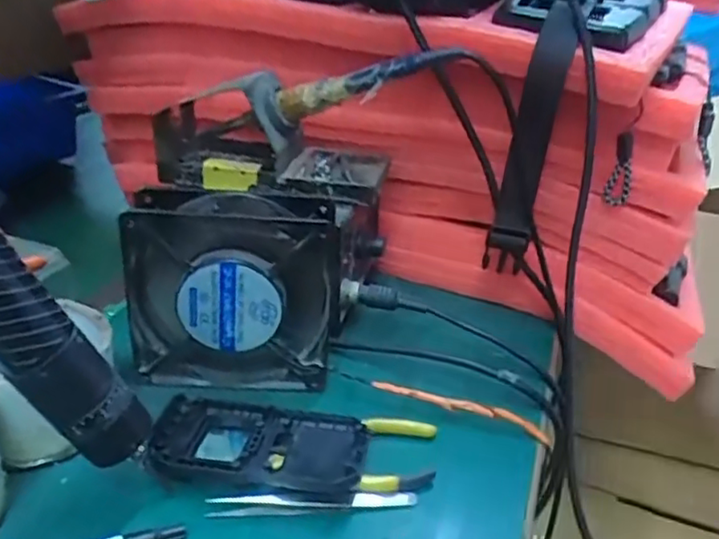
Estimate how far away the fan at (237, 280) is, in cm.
39.7
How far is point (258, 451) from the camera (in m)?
0.34
